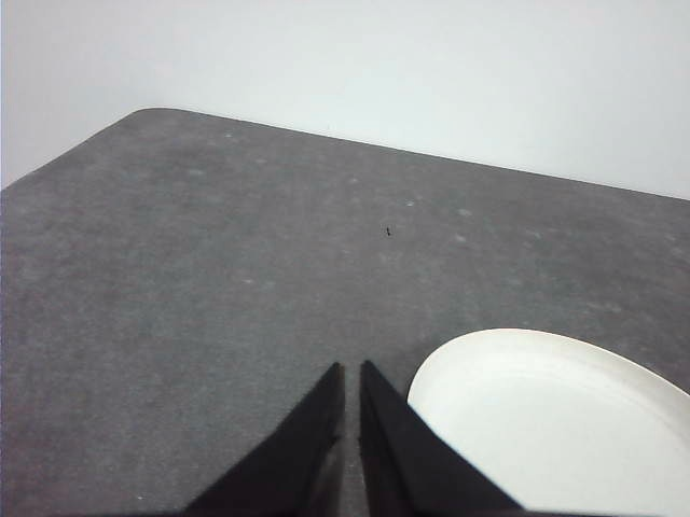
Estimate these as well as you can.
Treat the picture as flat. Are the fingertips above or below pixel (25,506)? Above.
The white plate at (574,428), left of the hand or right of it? Right.
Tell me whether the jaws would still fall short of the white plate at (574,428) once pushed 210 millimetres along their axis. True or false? False.
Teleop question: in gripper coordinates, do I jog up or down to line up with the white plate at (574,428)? Down.
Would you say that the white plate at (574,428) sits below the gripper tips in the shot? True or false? True.
